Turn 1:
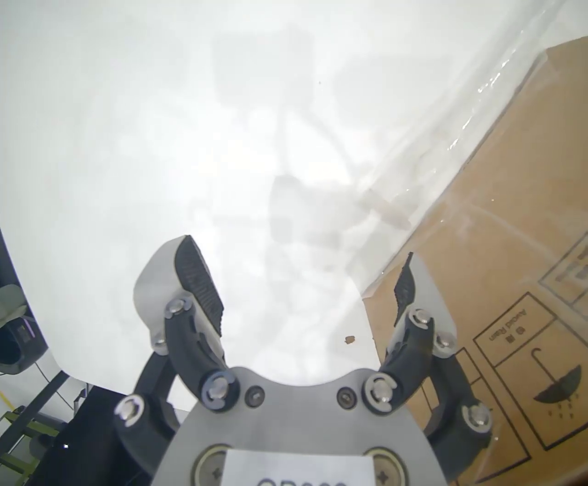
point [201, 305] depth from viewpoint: 3.6 in
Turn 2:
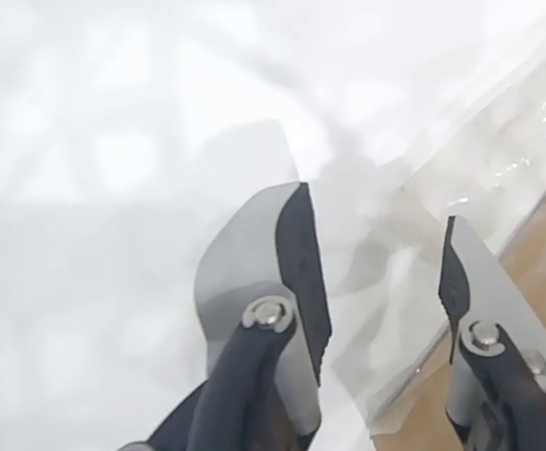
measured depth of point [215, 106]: 5.6 in
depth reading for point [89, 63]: 5.4 in
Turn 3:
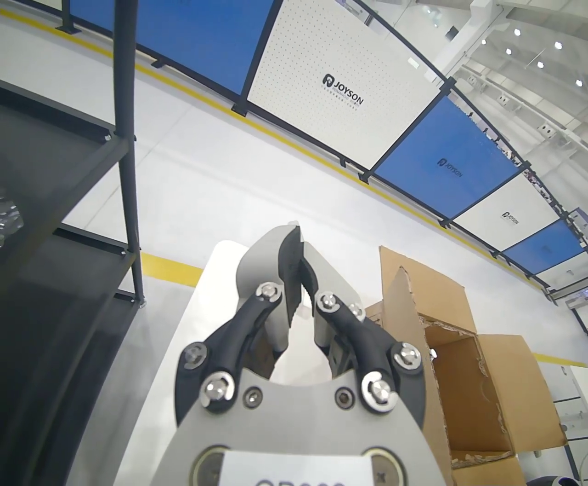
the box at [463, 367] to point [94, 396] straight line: 40.1 in
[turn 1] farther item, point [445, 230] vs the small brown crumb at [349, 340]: The small brown crumb at [349, 340]
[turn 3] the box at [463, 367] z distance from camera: 18.5 in
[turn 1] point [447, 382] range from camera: 2.8 in
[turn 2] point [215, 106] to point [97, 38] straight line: 1.4 in
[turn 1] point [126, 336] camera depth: 11.2 in
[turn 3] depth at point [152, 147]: 51.1 in
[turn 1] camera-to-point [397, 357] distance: 2.8 in
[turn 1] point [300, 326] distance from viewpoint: 9.8 in
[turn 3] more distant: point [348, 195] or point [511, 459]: Point [348, 195]
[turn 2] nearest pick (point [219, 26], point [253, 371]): Point [253, 371]
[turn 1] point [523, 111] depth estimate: 5.0 in
